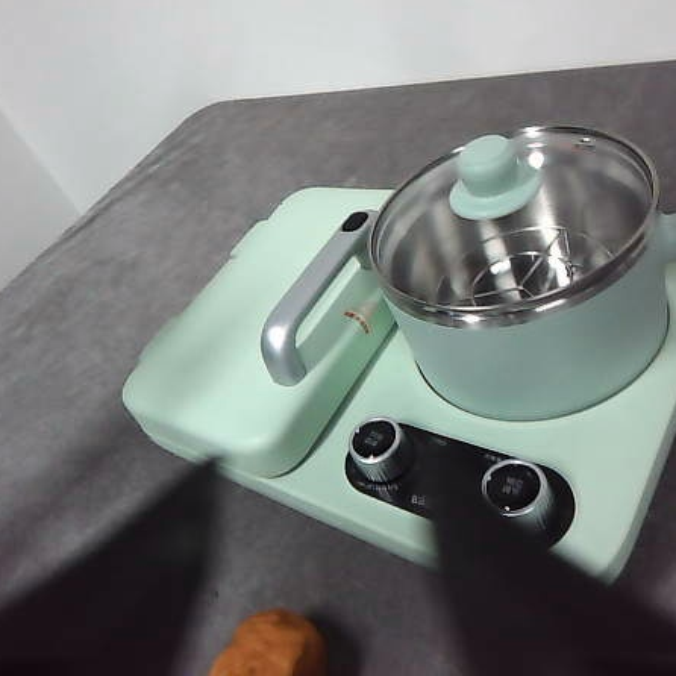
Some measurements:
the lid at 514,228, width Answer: 9.7 cm.
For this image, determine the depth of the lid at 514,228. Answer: 38.2 cm.
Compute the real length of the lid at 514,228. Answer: 15.2 cm.
